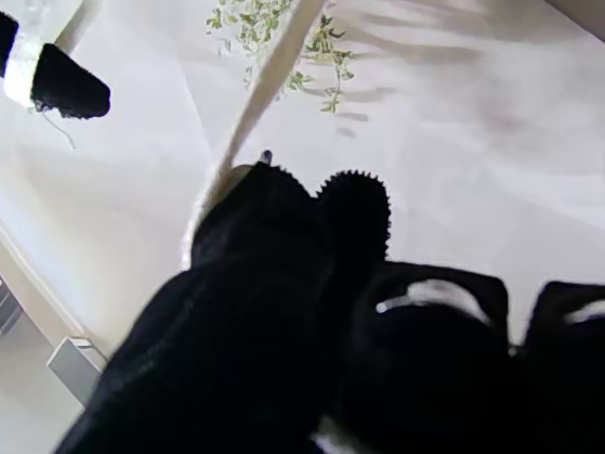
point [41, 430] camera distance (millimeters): 734
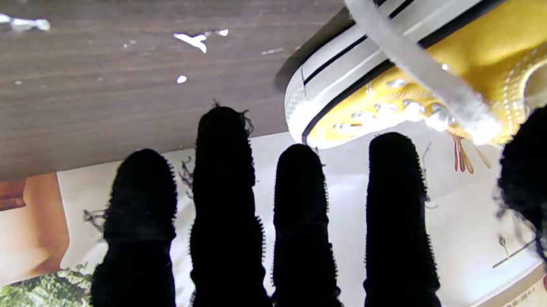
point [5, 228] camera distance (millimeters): 368
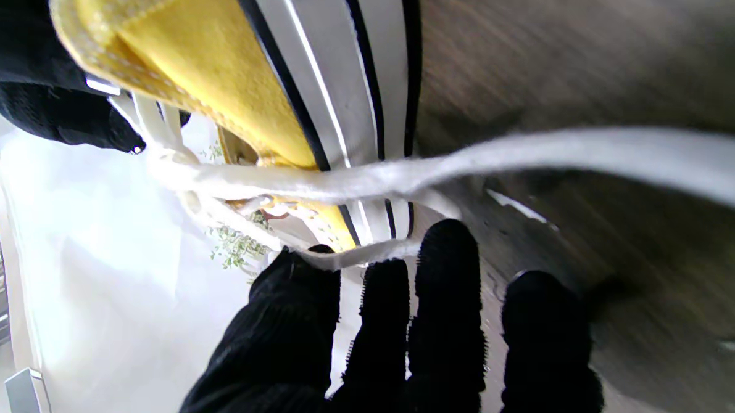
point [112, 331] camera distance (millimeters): 528
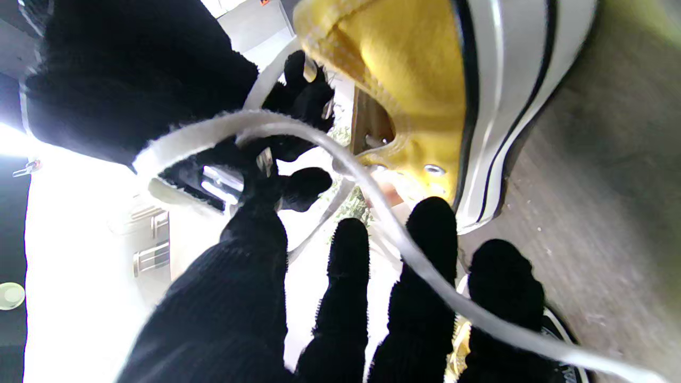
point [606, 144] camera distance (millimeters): 78
